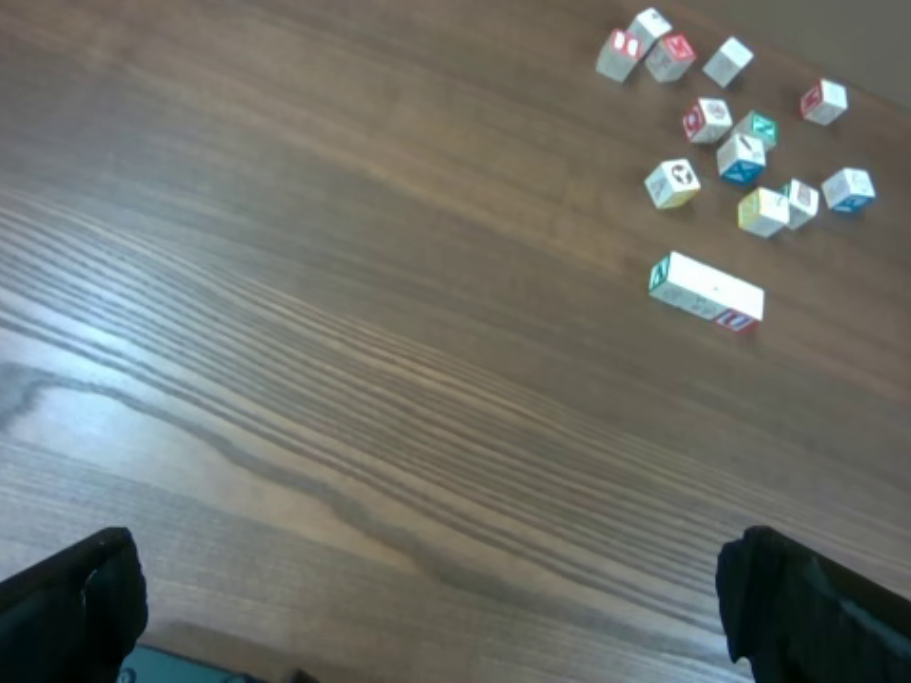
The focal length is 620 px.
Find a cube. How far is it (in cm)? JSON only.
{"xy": [695, 287], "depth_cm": 49.4}
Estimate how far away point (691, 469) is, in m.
0.469
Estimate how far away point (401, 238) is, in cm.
47.7
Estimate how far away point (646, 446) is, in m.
0.466
